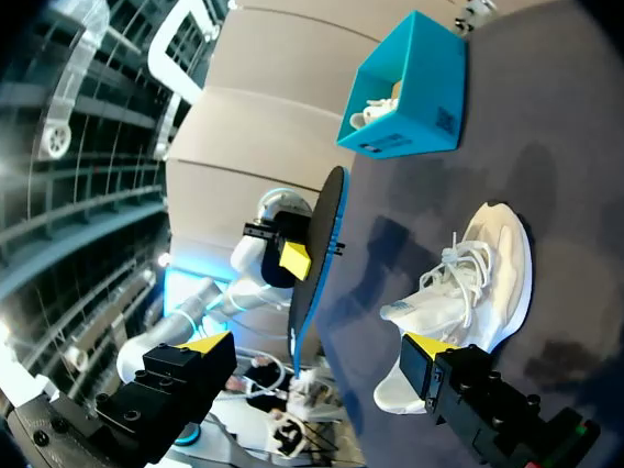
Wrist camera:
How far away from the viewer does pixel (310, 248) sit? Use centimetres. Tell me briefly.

The distance between the lens and pixel (310, 248) is 22.2 centimetres.

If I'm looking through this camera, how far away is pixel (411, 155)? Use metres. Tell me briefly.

From where the picture was taken, pixel (411, 155) is about 0.495 metres away.

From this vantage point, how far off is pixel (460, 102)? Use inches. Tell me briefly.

From the viewpoint of this photo, pixel (460, 102) is 12.7 inches away.

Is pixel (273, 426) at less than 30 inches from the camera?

no

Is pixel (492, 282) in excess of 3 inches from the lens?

yes

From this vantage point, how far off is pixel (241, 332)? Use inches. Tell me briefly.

Relative to the camera, pixel (241, 332) sits at a depth of 83.0 inches.

